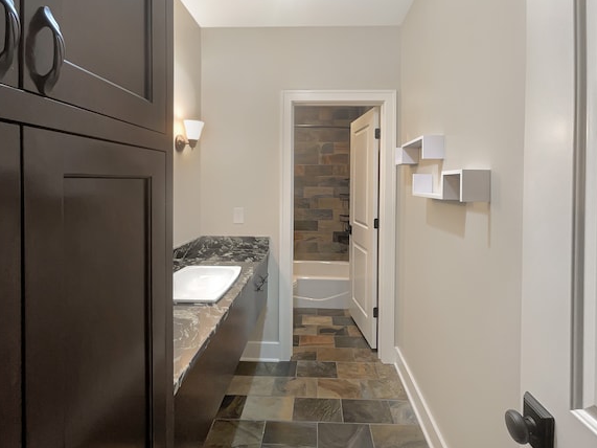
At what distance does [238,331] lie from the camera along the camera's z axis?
2.07 m

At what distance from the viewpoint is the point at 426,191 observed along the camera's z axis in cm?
218

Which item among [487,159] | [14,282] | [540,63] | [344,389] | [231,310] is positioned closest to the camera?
[14,282]

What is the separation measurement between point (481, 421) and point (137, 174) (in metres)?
1.50

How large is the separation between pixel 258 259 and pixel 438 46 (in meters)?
1.75

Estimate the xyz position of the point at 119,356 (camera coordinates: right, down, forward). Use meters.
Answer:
(-0.33, 0.25, 0.77)

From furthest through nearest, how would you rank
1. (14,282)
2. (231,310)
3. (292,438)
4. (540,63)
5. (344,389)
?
(344,389) > (292,438) > (231,310) > (540,63) > (14,282)

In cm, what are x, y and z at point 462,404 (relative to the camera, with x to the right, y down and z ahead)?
(71, 78, 174)

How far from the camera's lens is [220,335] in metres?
1.62

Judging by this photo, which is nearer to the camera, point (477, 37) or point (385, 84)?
point (477, 37)

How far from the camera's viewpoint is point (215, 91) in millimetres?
3180

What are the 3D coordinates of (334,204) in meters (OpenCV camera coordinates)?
(0.47, -0.26, 5.45)

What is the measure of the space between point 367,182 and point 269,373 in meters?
1.74

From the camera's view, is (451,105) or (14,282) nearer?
(14,282)

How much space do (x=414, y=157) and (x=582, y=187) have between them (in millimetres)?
2080

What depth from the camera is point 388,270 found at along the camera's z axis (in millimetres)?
3151

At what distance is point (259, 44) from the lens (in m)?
3.16

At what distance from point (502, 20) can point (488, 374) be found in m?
1.24

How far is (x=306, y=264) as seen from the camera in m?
5.22

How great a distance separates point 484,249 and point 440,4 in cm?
134

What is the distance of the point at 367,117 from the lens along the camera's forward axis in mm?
3551

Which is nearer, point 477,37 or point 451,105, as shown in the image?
point 477,37

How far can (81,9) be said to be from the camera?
0.63 metres
